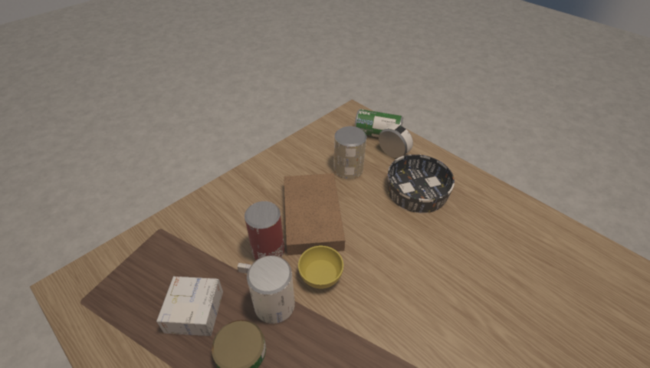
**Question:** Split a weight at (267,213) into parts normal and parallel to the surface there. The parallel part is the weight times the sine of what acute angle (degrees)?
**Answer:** 0°

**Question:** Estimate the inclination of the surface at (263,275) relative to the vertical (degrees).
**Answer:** 90°

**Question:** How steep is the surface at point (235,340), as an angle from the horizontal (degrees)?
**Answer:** 0°

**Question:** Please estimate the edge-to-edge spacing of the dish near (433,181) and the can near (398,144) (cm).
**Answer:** 2 cm

